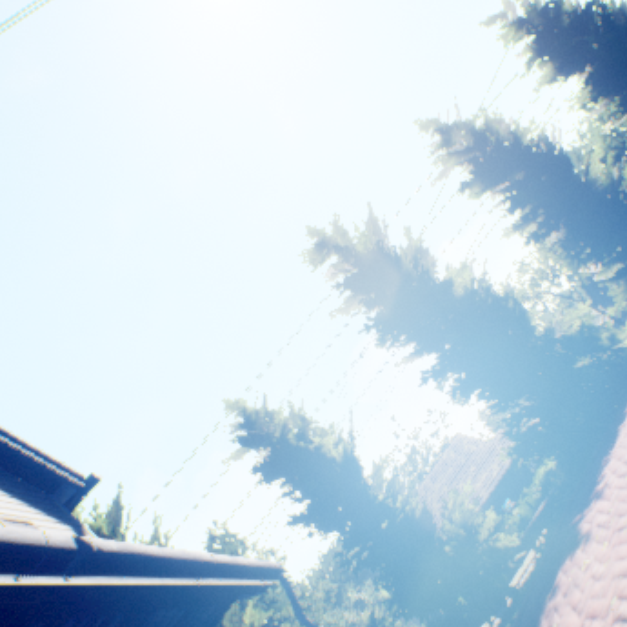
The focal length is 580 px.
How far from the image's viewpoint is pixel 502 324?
15566 millimetres

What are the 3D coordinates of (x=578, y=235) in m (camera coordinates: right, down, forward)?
(8.01, -2.31, 16.70)

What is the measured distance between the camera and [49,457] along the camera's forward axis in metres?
9.69

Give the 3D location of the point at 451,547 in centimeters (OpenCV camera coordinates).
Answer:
(325, 546, 1273)

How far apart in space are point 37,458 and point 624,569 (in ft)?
27.7

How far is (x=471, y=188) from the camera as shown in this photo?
18.4 m

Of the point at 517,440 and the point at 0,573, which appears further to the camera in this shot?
the point at 517,440

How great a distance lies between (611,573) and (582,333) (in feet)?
33.8

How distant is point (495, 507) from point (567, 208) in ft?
71.2

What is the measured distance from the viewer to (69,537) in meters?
3.91

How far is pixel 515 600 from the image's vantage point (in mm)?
12360

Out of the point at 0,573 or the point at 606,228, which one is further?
the point at 606,228

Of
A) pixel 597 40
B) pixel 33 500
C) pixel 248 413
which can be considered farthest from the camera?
pixel 597 40

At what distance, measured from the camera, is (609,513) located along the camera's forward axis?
5.95m

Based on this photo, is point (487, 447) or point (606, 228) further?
point (487, 447)

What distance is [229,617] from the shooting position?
13.8 m

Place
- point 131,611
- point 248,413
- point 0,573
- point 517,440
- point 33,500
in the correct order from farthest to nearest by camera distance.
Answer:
point 248,413, point 517,440, point 33,500, point 131,611, point 0,573

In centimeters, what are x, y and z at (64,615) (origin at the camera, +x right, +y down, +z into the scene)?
(-192, 239, 470)

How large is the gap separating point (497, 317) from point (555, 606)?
34.0 feet

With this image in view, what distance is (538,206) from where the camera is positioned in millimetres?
17387

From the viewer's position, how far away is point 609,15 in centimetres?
1842

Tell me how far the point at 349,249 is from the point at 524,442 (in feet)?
24.9

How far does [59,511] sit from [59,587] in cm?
588
